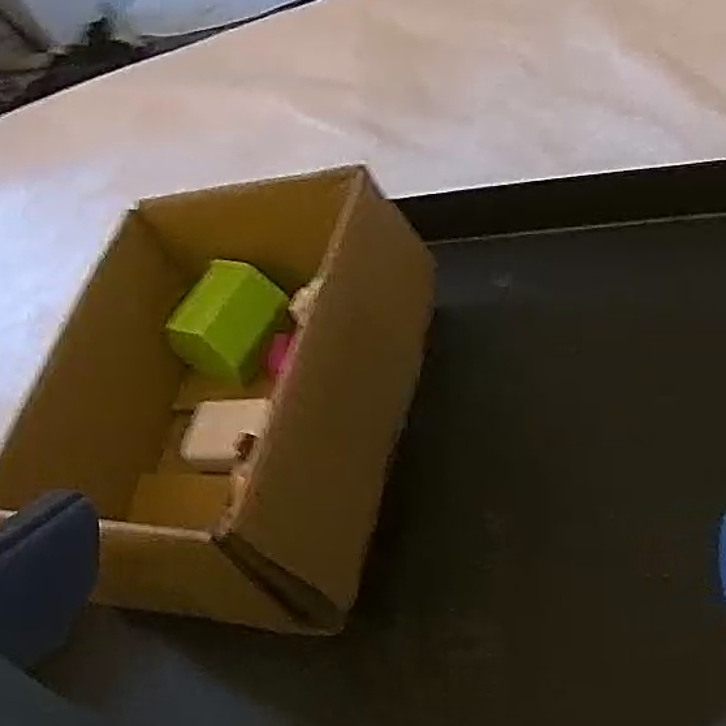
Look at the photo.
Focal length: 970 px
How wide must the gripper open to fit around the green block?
5.0 cm
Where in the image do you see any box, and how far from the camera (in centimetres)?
(302, 450), 36.7 cm
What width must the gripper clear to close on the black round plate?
not visible
